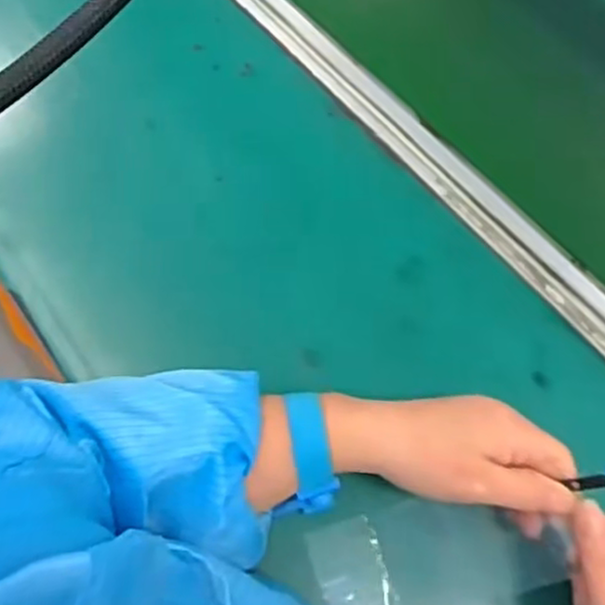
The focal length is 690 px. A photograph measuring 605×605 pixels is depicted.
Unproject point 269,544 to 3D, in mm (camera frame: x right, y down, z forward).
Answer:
(-23, 140, 443)

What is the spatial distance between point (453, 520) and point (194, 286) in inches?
8.81

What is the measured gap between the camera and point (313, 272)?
1.706 ft

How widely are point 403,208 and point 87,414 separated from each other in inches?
11.04

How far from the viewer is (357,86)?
1.878 feet

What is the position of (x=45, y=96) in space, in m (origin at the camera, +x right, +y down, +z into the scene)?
(-0.216, -0.172, 0.540)

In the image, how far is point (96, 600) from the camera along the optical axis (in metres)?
0.232

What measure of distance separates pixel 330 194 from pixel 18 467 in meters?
0.321

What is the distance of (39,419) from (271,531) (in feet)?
0.536

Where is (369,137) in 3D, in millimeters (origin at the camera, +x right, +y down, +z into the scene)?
(52, -133, 554)

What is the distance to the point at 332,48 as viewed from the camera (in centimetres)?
58.6

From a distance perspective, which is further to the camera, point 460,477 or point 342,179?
point 342,179

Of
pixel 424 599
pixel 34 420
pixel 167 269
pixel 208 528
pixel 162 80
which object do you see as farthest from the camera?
pixel 162 80

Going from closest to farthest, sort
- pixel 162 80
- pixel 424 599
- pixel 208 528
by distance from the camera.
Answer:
pixel 208 528 → pixel 424 599 → pixel 162 80

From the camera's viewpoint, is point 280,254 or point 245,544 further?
point 280,254

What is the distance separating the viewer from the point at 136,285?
0.503 meters

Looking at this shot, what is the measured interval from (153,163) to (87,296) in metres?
0.126

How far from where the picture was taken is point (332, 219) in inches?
20.82

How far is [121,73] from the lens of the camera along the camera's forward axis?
1.856 feet

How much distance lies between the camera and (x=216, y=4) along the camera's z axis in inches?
23.10

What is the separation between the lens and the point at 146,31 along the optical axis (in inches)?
22.78

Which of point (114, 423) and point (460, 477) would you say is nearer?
point (114, 423)

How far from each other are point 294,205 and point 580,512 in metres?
0.263
